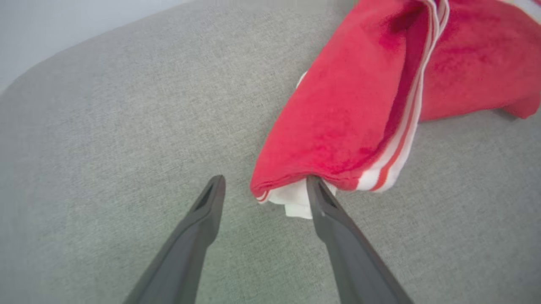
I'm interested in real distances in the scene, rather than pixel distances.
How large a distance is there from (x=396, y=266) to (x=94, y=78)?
13.65 inches

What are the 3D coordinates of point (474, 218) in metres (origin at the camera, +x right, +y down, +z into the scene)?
(0.157, 0.056, 0.151)

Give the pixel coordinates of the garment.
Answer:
[347,118]

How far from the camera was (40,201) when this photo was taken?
17.4 centimetres

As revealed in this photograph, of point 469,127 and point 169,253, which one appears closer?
point 169,253

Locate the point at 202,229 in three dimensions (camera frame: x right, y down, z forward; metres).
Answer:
(-0.024, 0.030, 0.075)

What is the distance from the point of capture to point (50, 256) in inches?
6.13

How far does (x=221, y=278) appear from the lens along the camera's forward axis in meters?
0.14

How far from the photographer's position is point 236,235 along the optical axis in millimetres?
153

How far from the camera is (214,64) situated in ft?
0.71

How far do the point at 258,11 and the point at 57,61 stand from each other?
0.27 metres

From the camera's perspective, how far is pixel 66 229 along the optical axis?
162 millimetres

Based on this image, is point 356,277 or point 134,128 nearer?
point 356,277

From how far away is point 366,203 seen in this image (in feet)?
0.51

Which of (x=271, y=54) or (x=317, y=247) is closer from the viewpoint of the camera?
(x=317, y=247)

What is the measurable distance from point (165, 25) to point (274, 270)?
30.0cm

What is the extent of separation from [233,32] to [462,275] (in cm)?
30.4

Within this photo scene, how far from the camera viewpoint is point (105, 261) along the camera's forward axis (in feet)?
0.50
